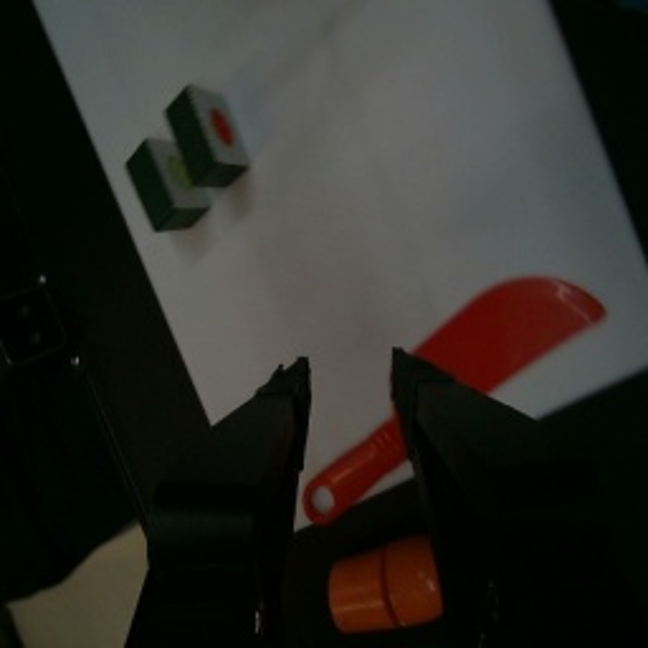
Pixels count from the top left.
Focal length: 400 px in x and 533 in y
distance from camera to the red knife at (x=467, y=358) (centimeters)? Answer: 23.8
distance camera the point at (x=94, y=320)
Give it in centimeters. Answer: 30.2
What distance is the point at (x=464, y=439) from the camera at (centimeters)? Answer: 8.5
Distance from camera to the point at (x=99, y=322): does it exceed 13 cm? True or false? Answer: true
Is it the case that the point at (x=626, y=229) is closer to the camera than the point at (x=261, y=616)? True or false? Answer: false
